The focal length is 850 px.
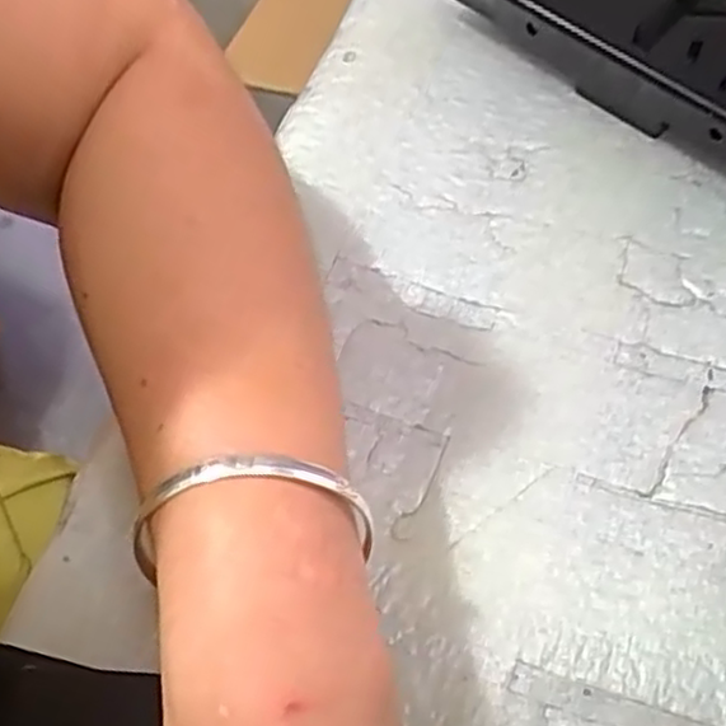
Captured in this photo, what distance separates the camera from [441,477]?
0.260 m

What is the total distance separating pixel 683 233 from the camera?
0.993ft

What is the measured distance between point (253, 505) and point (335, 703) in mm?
45

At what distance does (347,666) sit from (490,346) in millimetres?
143

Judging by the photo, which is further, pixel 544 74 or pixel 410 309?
pixel 544 74

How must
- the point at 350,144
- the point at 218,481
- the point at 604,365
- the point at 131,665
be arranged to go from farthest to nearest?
the point at 350,144, the point at 604,365, the point at 131,665, the point at 218,481

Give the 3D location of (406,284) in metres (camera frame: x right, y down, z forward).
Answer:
(0.015, -0.026, 0.299)

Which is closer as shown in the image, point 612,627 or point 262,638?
point 262,638

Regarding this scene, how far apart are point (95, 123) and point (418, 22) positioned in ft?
0.605

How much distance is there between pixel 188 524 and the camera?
0.594 ft

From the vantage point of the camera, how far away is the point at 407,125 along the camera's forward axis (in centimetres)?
33.5

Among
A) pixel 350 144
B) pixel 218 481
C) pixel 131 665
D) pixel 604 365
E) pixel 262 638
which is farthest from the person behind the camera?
pixel 350 144

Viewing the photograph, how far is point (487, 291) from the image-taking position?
293mm

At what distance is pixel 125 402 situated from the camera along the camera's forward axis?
0.209m

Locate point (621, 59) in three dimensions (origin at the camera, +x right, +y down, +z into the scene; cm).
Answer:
(8.9, -10.4, 31.0)

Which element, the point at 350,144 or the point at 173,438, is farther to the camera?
the point at 350,144

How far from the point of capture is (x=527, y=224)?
30.7 centimetres

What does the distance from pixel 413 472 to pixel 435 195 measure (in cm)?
10.8

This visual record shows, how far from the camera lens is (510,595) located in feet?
0.778

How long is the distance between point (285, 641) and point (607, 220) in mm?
203

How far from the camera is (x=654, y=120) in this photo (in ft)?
1.040

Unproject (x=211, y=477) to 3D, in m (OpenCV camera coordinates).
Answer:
(-0.033, 0.025, 0.184)

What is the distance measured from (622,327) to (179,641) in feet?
0.592
